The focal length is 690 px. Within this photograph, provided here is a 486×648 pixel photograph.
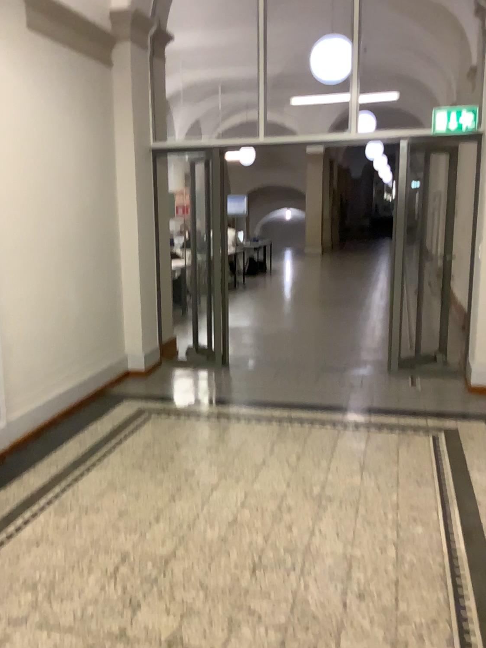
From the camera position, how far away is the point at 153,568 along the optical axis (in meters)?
2.95

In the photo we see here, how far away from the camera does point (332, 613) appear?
8.60 ft

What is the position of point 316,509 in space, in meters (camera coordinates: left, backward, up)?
(-0.37, -3.51, -0.95)

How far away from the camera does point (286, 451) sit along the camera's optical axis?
4308 mm

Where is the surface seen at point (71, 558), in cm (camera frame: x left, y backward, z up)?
(76, -302, -104)

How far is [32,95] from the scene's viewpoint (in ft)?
15.7

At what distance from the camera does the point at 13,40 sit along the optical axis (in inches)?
178

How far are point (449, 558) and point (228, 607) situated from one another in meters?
1.03

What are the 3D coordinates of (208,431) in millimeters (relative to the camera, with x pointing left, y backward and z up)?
(232, -4653, -728)

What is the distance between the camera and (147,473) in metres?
3.96

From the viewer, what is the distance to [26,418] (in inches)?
185

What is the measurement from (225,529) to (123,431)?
1574 mm

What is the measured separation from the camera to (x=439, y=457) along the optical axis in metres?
4.19

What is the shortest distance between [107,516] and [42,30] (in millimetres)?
3483

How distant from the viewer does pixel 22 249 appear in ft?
15.5
